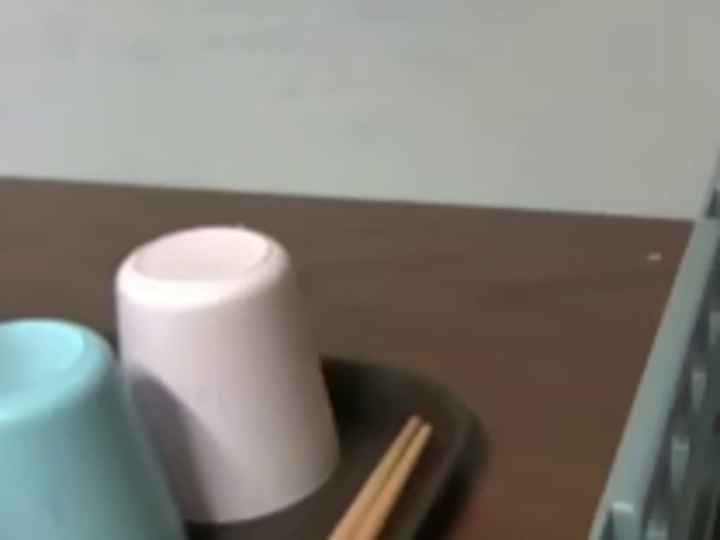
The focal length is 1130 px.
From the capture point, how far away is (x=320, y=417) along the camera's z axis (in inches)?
16.12

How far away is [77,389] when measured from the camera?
13.04 inches

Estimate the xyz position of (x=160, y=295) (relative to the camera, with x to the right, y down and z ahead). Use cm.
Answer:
(-6.0, 0.9, 37.7)

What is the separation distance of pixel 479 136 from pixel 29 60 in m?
0.27

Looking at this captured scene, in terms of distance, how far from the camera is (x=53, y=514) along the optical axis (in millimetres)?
335

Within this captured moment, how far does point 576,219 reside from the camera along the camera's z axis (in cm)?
61.4

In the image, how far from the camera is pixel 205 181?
2.298ft

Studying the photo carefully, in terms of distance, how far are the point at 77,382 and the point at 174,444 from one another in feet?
0.21

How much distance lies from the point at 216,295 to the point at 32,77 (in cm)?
37.9

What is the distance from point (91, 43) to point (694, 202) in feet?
1.14

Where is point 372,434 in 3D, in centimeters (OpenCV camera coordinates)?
(0.6, 6.3, 43.2)

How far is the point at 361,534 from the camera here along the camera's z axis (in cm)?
37.1

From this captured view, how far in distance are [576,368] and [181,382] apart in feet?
0.57

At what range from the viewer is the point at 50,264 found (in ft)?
2.02

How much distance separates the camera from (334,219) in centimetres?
64.0

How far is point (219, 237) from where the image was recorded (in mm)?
407

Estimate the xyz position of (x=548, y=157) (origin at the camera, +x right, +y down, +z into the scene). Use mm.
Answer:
(105, -62, 618)

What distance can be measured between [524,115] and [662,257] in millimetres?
113
